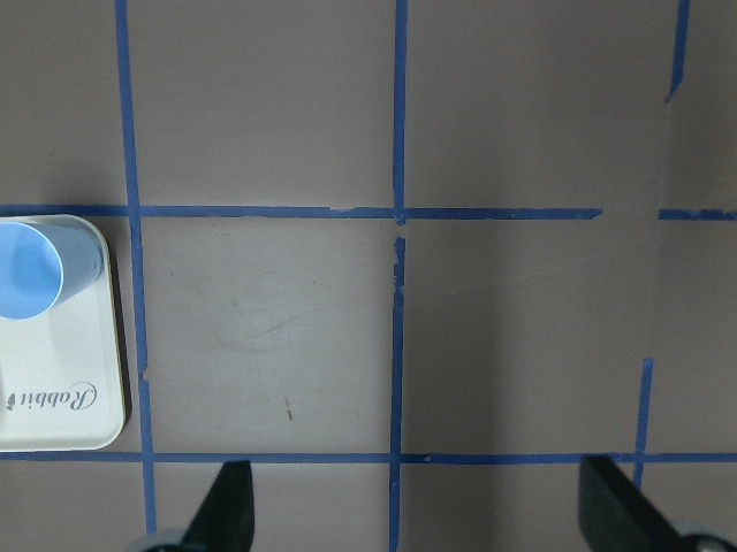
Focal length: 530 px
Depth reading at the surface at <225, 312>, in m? 0.503
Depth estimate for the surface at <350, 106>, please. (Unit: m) 0.474
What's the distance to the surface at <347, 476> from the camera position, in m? 0.529
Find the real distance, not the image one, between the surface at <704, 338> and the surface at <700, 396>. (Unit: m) 0.058
